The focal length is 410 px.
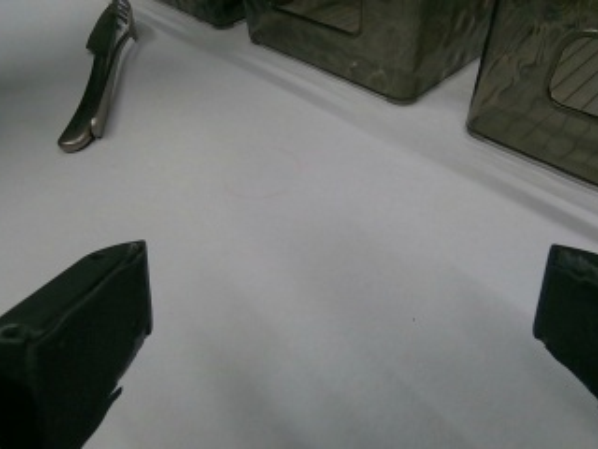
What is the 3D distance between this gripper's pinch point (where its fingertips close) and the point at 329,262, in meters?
0.051

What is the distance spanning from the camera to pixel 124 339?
73 millimetres

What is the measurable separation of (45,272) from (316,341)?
0.120 metres

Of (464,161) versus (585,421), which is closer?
(585,421)

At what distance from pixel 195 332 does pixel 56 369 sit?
9.2 centimetres

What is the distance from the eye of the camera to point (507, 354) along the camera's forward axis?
0.431 feet

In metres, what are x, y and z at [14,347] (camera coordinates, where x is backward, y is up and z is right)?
(-0.052, -0.016, -0.037)

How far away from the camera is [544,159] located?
18.8 centimetres

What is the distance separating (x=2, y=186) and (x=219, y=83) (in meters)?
0.139

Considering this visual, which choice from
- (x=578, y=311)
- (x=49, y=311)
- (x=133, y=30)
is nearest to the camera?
(x=49, y=311)

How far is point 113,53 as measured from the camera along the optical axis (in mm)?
295

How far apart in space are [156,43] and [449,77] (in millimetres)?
224

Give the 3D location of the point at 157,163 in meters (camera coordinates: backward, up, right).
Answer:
(-0.215, 0.032, -0.075)

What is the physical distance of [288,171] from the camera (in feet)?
0.663

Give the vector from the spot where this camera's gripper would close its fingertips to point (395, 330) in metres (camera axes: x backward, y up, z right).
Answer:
(-0.028, -0.028, 0.024)

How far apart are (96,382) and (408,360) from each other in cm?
9.8

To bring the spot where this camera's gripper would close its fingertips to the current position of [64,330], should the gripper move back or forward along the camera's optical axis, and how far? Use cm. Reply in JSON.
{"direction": "back", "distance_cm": 5.5}

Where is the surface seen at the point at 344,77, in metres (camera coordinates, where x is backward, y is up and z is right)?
(-0.253, 0.091, 0.029)

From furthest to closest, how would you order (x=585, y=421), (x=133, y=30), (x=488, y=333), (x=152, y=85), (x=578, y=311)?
(x=133, y=30), (x=152, y=85), (x=488, y=333), (x=585, y=421), (x=578, y=311)

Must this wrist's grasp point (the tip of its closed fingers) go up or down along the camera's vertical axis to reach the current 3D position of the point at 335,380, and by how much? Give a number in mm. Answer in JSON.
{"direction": "down", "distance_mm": 42}

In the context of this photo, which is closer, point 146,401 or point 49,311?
point 49,311

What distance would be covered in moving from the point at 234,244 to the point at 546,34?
0.497ft

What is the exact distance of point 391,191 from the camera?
18.6 cm

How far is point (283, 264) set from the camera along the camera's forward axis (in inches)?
6.43

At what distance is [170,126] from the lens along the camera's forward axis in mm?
238

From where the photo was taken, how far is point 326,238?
0.171 metres

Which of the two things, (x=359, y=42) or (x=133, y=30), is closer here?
(x=359, y=42)
